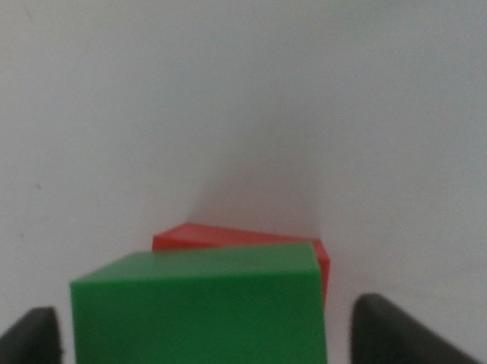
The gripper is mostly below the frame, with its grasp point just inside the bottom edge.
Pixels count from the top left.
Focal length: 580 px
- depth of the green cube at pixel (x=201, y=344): 10.8 cm
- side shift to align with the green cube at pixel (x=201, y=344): Left: 0.2 cm
